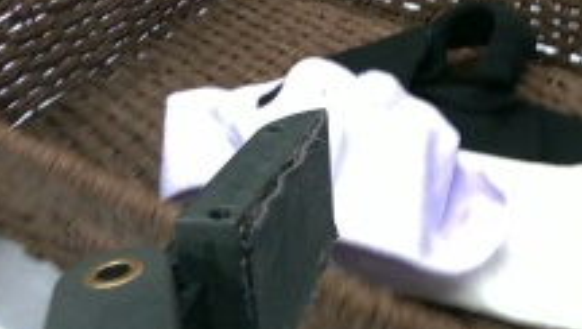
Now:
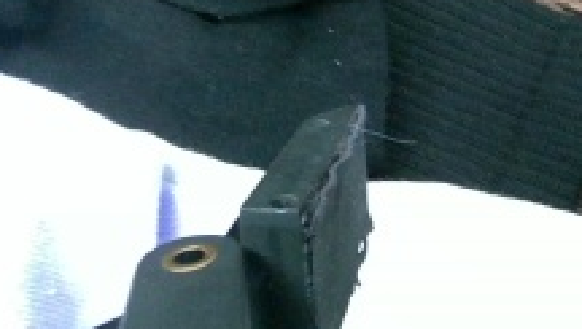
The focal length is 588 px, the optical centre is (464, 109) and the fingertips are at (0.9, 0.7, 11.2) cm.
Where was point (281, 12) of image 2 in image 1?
[495, 111]
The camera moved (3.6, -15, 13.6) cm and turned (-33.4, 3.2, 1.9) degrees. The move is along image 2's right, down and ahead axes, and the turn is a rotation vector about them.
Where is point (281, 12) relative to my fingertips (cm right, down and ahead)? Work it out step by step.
Same point in image 1: (495, 111)
Lens distortion: small
Corrected for the turn = (495, 111) rotated by (33.4, -3.2, -1.9) degrees = (457, -276)
Disparity in y = -276 − 12 = -288 px
Pixels from centre = -276 − 109 = -385 px
Depth = (focal length × move down − pixels from centre × move ahead) / disparity = (588 × (-15) − (-385) × 13.6) / (-288) = (-8820 − (-5236)) / (-288) = -3584 / (-288) = 12.4 cm
Right of the camera = (x − centre x) × depth / focal length = (281 − 464) × 12.4 / 588 = -3.9 cm
Down from the camera = (y − centre y) × depth / focal length = (12 − 109) × 12.4 / 588 = -2.0 cm
From the fingertips = (right, down, depth) − fingertips = (-3.9, -2.0, 12.4) − (0.9, 0.7, 11.2) = (-4.8, -2.7, 1.2) cm
Is that point where the fingertips would close? no
